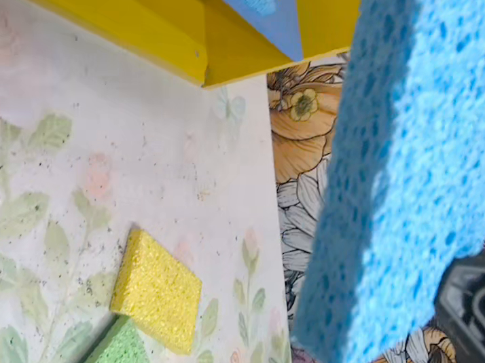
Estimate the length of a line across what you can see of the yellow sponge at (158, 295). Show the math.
Real size ≈ 7.9 cm
Edge pixels: (138, 325), (181, 262)
Size in pixels = √((181 − 138)² + (325 − 262)²) = 76 px
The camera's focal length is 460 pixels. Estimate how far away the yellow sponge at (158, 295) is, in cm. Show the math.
Depth = focal length × real size / size in pixels = 460 × 7.9 / 76 = 47.8 cm
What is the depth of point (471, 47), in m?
0.12
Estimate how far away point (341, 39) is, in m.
0.54
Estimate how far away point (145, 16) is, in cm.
51.9
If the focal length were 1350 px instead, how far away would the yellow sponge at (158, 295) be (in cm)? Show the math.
Depth = focal length × real size / size in pixels = 1350 × 7.9 / 76 = 140.3 cm
